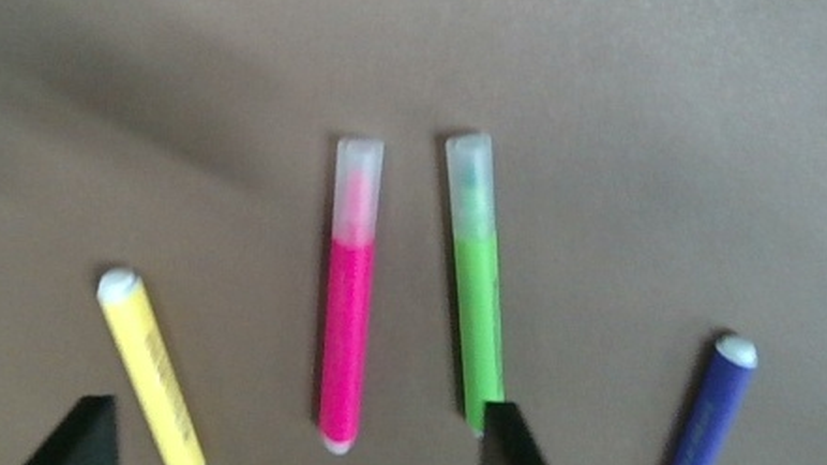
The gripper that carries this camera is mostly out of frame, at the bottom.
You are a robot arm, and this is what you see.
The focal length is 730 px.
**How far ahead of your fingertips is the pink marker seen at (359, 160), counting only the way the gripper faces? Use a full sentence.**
The gripper's remaining advance to be level with the pink marker seen at (359, 160) is 3.3 inches.

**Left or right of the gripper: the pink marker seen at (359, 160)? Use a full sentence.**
To line up with the pink marker seen at (359, 160), the gripper must shift right.

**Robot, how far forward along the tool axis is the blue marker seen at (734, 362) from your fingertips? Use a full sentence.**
In the pointing direction, the distance still to close between the jaws and the blue marker seen at (734, 362) is 4.8 inches.

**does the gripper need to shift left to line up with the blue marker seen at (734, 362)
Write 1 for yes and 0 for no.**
0

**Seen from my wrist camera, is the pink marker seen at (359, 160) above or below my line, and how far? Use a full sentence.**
On the wrist cam picture, the pink marker seen at (359, 160) is away from where the fingers aim, vertically, by 2.4 inches up.

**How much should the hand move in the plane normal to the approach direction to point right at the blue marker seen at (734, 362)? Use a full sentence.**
The in-plane displacement from the gripper axis to the blue marker seen at (734, 362) amounts to 6.5 inches right and 0.9 inches down.

